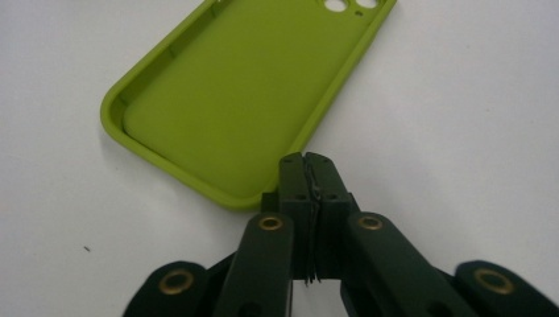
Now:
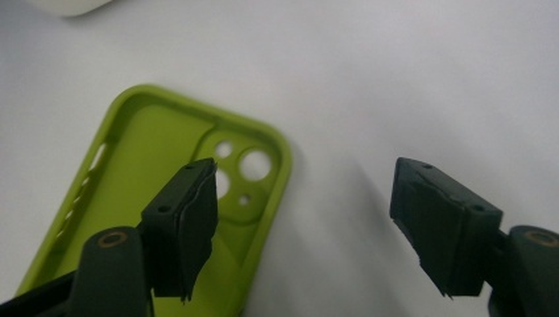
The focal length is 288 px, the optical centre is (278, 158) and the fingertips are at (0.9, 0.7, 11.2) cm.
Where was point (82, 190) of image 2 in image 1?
[216, 2]
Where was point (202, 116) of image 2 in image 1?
out of view
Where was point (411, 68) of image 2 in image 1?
out of view
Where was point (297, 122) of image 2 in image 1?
out of view
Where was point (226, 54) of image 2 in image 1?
out of view
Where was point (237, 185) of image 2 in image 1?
[353, 6]
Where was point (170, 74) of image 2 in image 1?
out of view
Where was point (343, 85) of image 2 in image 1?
out of view
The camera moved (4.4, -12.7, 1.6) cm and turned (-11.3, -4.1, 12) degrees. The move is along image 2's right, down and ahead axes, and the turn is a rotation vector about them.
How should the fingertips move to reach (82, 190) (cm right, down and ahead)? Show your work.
Same point in image 1: (216, 2)
Lens distortion: small
With the camera's turn undone = (216, 2) rotated by (11.3, 4.1, -12) degrees = (189, -60)
Disparity in y = -60 − 190 = -250 px
Pixels from centre = -60 − 158 = -218 px
Depth = (focal length × move down − pixels from centre × move ahead) / disparity = (288 × (-12.7) − (-218) × 1.6) / (-250) = (-3657.6 − (-348.8)) / (-250) = -3308.8 / (-250) = 13.2 cm
Right of the camera = (x − centre x) × depth / focal length = (82 − 278) × 13.2 / 288 = -9.0 cm
Down from the camera = (y − centre y) × depth / focal length = (190 − 158) × 13.2 / 288 = 1.5 cm
Offset = (right, down, depth) − fingertips = (-9.0, 1.5, 13.2) − (0.9, 0.7, 11.2) = (-9.9, 0.8, 2.0) cm
If I closed now, would that point be between the fingertips? no
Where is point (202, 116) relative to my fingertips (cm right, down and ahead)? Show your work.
Same point in image 1: out of view, so can't triangulate
Estimated depth ≈ 12.6 cm
Right of the camera = (x − centre x) × depth / focal length = (202 − 278) × 12.6 / 288 = -3.3 cm
Down from the camera = (y − centre y) × depth / focal length = (116 − 158) × 12.6 / 288 = -1.8 cm
Offset = (right, down, depth) − fingertips = (-3.3, -1.8, 12.6) − (0.9, 0.7, 11.2) = (-4.2, -2.5, 1.4) cm
If I closed now, would that point be between the fingertips? no
